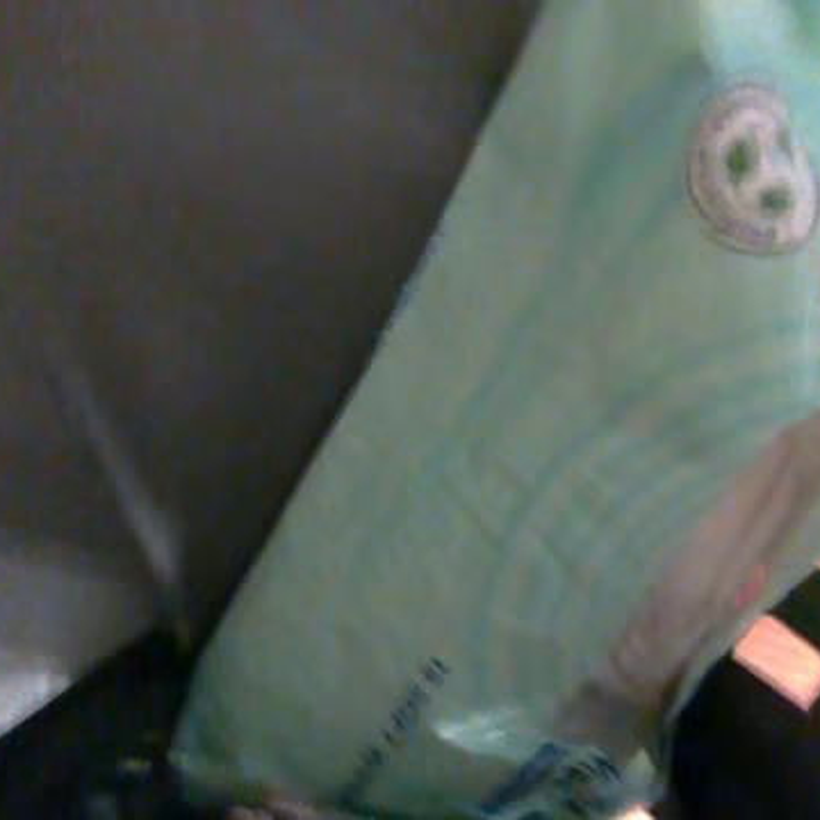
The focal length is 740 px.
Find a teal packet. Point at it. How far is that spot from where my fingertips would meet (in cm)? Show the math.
Where the fingertips would meet: at (405, 672), depth ≈ 9.5 cm
Teal packet: at (768, 212), depth ≈ 6.3 cm
Forward = object depth - fingertip depth = 6.3 - 9.5 = -3.2 cm
Right of the fingertips ≈ 3.1 cm
Down from the fingertips ≈ -5.1 cm
Straight-line distance = √(forward² + right² + down²) = √((-3.2)² + 3.1² + (-5.1)²) = 6.8 cm
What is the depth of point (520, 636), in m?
0.071
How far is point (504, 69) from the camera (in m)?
0.082
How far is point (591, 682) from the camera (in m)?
0.072
